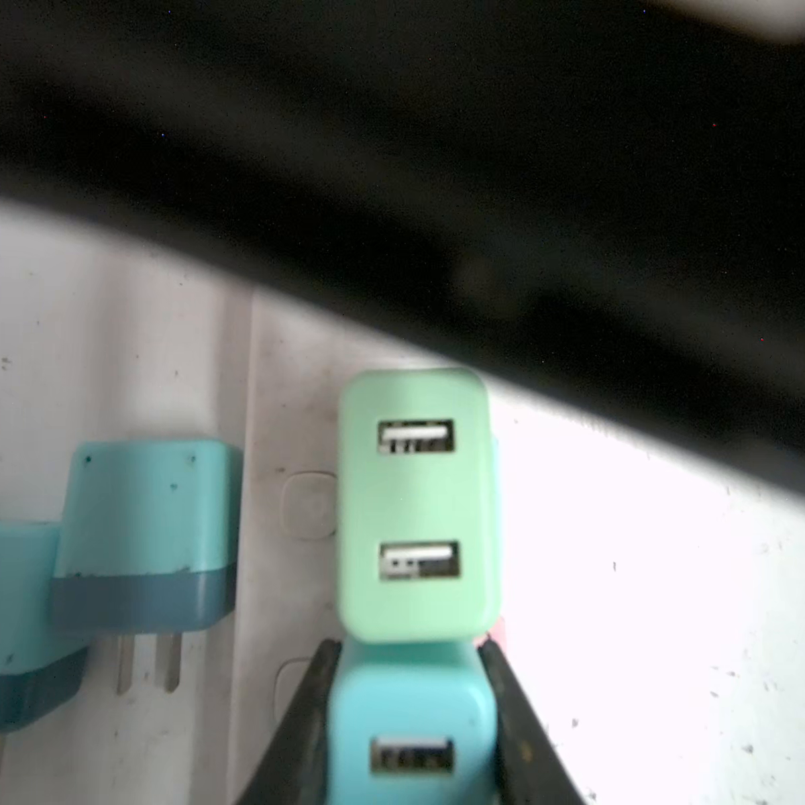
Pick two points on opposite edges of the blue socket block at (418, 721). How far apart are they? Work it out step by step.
Actual size ≈ 2.5 cm
Edges: (328, 721), (496, 721)
Size in pixels = 496 - 328 = 168 px
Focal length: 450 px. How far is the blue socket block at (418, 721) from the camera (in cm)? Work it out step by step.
Distance from the camera = focal length × actual size / size in pixels = 450 × 2.5 / 168 = 6.7 cm
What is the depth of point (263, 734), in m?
0.10
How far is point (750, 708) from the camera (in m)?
0.13
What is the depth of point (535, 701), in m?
0.13
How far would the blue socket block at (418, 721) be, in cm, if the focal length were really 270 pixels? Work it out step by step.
Distance from the camera = focal length × actual size / size in pixels = 270 × 2.5 / 168 = 4.0 cm
